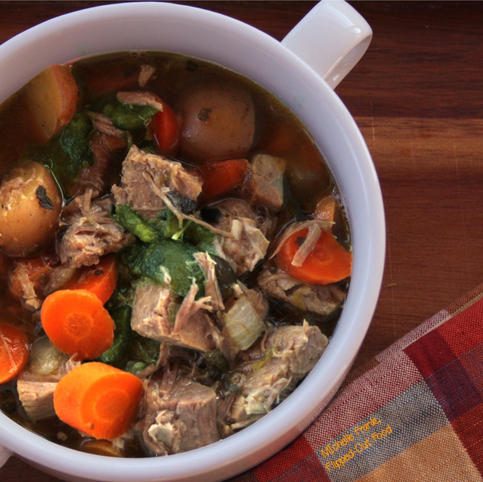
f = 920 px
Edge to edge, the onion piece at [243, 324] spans 1.2cm.
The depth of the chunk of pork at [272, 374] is 28.8cm.
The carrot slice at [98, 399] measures 2.3cm across.
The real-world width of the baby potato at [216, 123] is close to 2.8cm.
